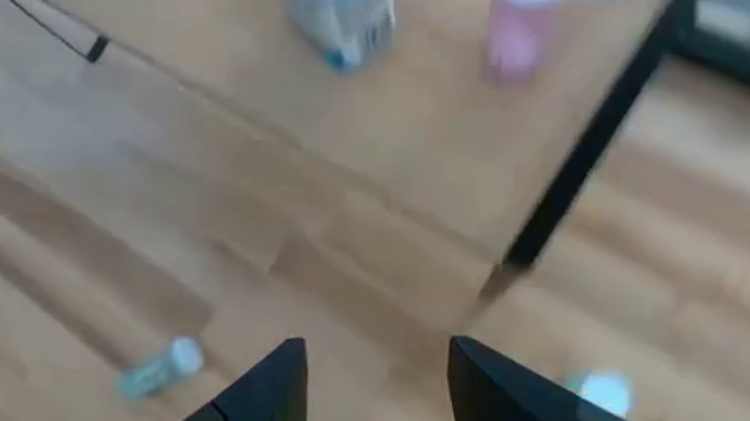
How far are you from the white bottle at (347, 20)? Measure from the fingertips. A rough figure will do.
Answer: It's 15 cm.
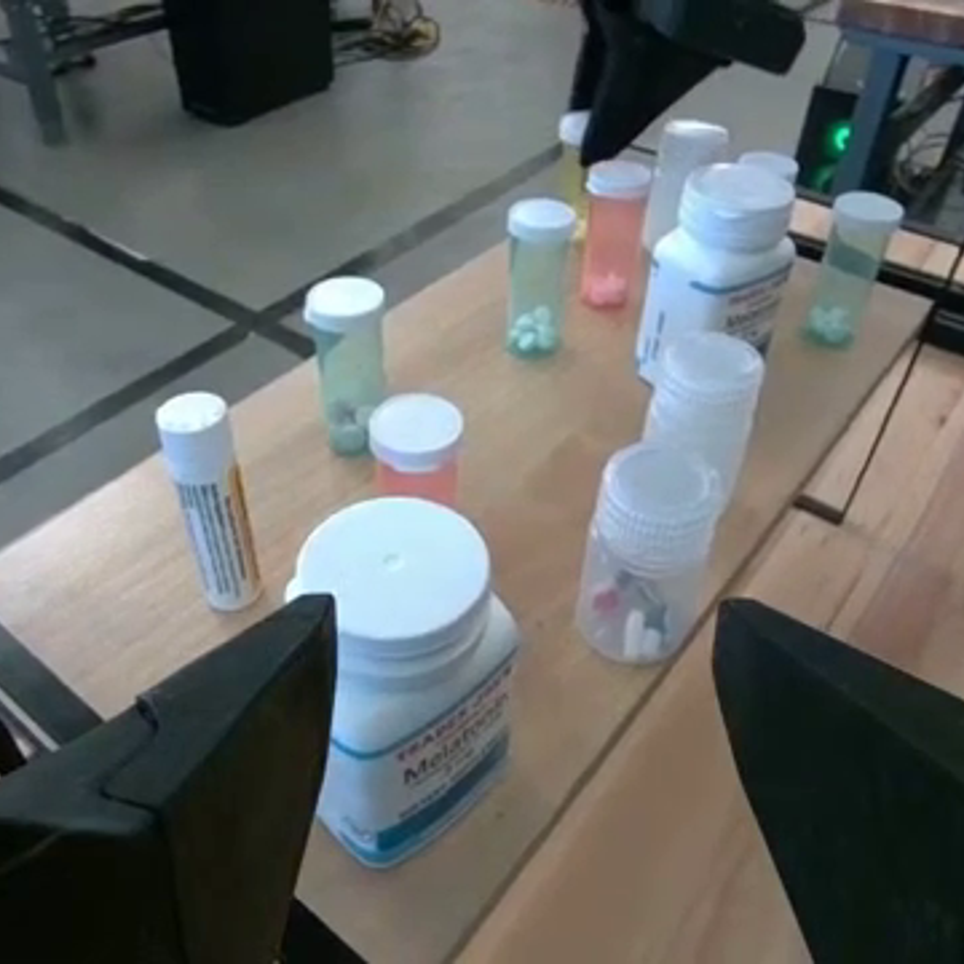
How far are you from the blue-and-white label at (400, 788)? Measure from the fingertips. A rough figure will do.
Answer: It's 9 cm.
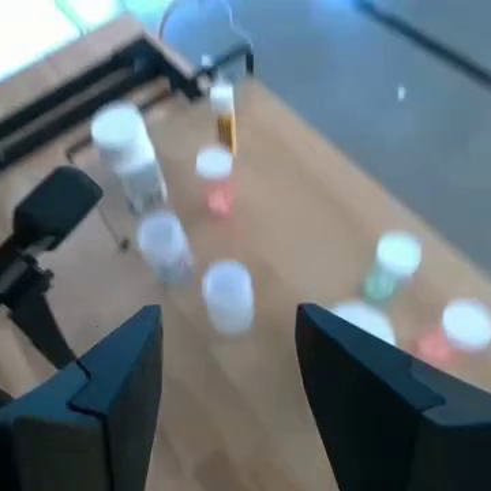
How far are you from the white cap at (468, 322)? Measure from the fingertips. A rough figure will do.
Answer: It's 20 cm.
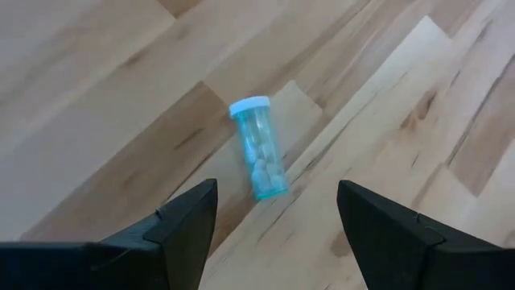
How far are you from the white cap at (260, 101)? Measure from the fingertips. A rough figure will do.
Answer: It's 7 cm.
